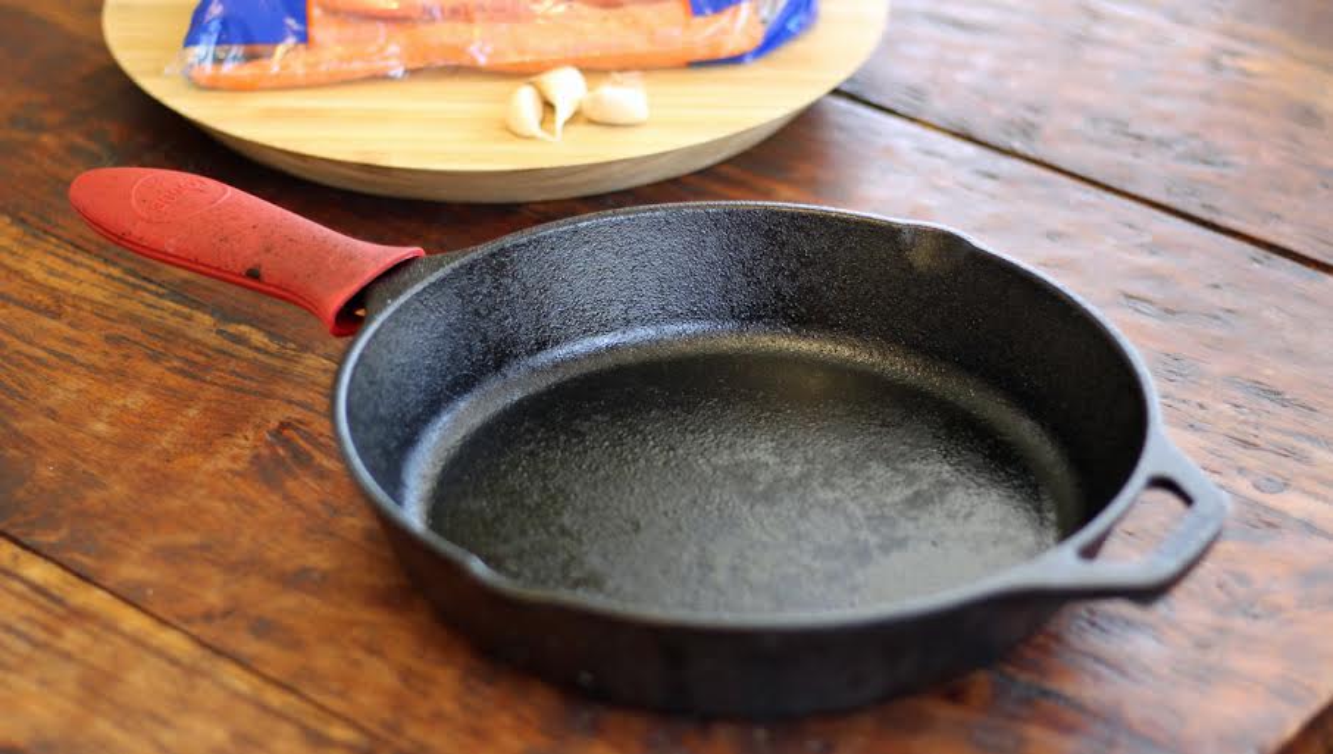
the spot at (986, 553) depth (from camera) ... 28.8 in
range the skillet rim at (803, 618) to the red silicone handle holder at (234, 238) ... 12.0 in
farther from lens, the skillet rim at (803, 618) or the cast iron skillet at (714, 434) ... The cast iron skillet
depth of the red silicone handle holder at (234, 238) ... 31.9 in
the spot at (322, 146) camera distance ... 36.5 in
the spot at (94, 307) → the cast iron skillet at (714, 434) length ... 10.9 in
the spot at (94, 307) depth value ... 34.9 in
